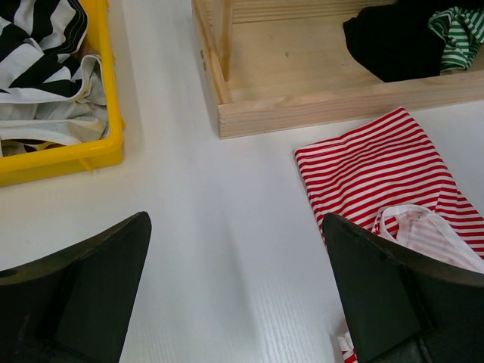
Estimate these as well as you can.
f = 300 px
- the yellow bin located at (23, 168) from gripper fingertips: 27.6 centimetres.
